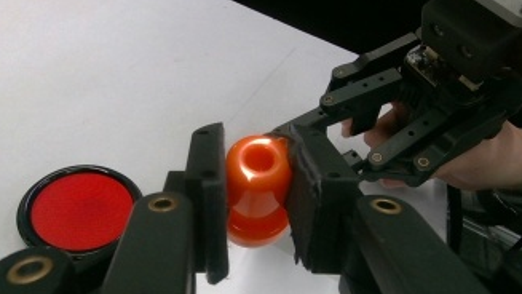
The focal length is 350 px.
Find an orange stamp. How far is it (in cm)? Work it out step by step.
Pixel: (257, 189)
Edge pixels: (257, 135), (260, 245)
Apparent size = √((260 - 257)² + (245 - 135)²) = 110 px
Physical size ≈ 3.3 cm
Depth = focal length · physical size / apparent size = 350 · 3.3 / 110 = 10.5 cm
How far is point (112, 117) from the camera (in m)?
0.272
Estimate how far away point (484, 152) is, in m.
0.205
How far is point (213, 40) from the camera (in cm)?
39.3
